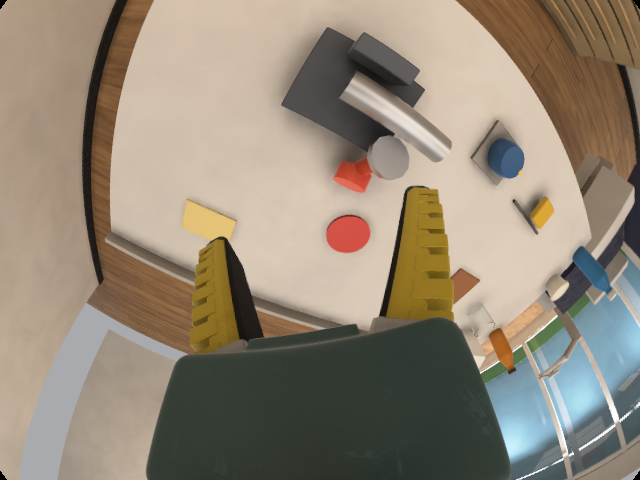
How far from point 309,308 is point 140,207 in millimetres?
388

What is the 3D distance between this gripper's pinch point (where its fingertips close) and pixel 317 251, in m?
0.26

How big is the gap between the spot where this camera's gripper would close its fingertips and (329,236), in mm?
230

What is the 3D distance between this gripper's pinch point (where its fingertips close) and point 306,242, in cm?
24.4

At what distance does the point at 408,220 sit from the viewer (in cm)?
9.8

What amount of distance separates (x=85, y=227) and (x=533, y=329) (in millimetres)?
5312

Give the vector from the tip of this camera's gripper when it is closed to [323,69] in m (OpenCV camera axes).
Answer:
(0.006, -0.166, 0.056)

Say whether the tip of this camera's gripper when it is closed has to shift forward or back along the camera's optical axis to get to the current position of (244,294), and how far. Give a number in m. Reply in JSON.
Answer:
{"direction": "back", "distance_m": 0.032}

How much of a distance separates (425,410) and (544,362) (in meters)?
4.50

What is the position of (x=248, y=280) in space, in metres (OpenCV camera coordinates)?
(-0.136, 0.077, 0.435)

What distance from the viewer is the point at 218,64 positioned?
219 millimetres

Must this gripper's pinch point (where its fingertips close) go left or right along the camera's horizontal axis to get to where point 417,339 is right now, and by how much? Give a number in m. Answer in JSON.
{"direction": "right", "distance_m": 0.022}

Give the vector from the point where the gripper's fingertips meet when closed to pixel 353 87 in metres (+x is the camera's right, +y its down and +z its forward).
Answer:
(0.028, -0.114, 0.018)

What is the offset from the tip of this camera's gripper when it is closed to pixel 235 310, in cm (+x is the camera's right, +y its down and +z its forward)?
(-3.0, 3.2, -5.6)

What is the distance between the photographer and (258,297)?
18.30 inches

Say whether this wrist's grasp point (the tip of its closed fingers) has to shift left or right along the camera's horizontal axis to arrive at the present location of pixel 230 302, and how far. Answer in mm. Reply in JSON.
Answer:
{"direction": "left", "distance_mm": 34}

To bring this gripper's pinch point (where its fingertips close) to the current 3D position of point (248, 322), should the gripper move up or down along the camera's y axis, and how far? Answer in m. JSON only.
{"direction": "down", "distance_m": 0.038}

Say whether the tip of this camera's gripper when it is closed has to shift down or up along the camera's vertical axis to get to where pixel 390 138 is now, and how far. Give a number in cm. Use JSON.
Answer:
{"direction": "up", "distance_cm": 9.3}

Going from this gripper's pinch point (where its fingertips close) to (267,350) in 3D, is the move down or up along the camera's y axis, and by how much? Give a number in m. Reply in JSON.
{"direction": "down", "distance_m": 0.032}

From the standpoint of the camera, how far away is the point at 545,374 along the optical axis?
1.07m
